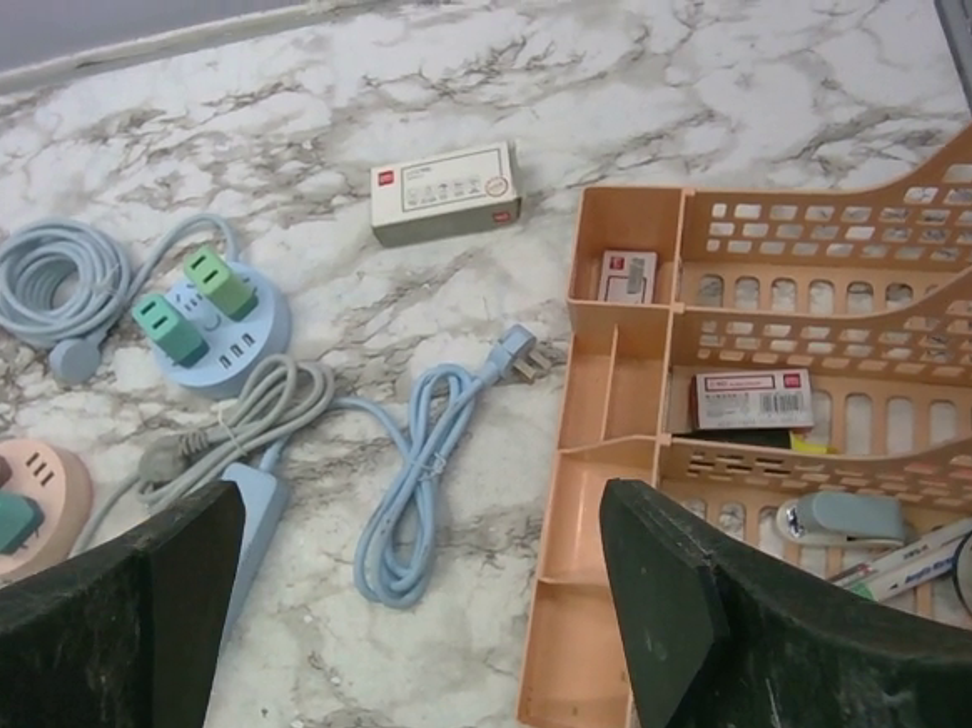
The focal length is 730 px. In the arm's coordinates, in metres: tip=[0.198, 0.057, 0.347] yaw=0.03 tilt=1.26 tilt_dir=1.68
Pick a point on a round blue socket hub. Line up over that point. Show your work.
Round blue socket hub: pixel (251, 338)
Going straight down, the gripper lands at: (569, 625)
Error right in the picture: about -0.225 m
Error up in the picture: about 0.215 m
Picture right, in the arm's axes = (cos(yaw), sin(yaw)) = (cos(0.03), sin(0.03)) = (1.000, 0.030)
Picture up, in the arm's axes = (-sin(yaw), cos(yaw)) = (-0.030, 1.000)
Move = error right * picture right + error up * picture up = -0.225 * (1.000, 0.030) + 0.215 * (-0.030, 1.000) = (-0.231, 0.208) m
Goal = tip + move = (0.198, 0.057) + (-0.231, 0.208) = (-0.033, 0.265) m
Length of the move = sqrt((-0.231)^2 + 0.208^2) = 0.311 m
Lined up before moving (within 0.02 m)? 0.311 >= 0.02, so no
